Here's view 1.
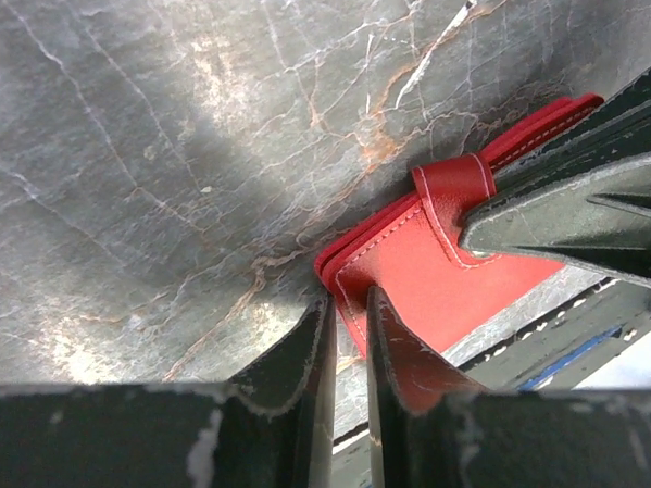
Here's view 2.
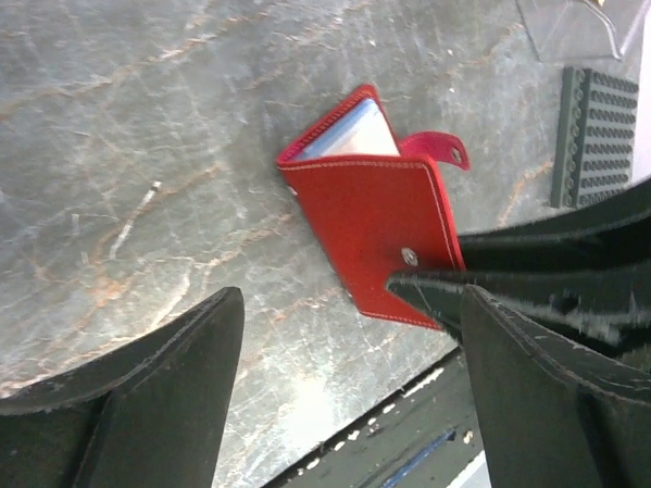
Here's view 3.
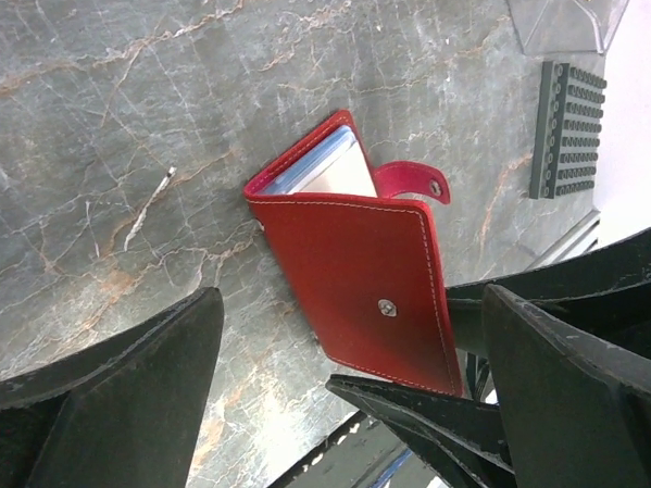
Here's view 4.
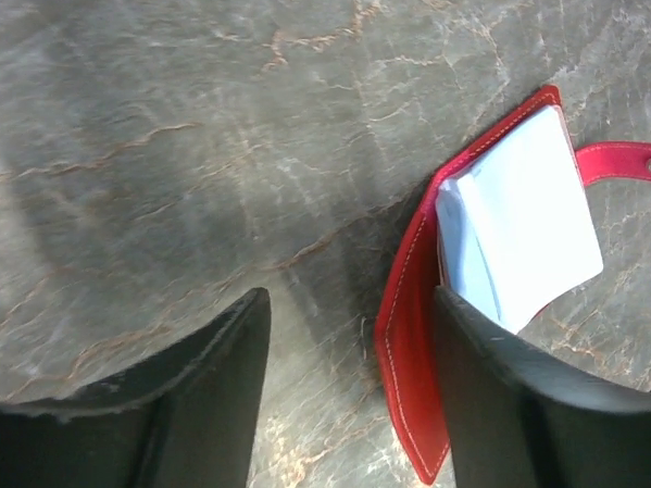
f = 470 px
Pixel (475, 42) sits 183 millimetres from the camera.
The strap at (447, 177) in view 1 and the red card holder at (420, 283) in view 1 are 37 millimetres apart.
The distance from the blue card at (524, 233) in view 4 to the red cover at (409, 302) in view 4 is 67 millimetres.
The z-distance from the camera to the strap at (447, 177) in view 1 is 132 millimetres.
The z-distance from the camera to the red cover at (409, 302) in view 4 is 192 millimetres.
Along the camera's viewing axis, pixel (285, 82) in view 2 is 223 millimetres out.
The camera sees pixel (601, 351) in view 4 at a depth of 299 millimetres.
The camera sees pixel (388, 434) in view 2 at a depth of 325 millimetres.
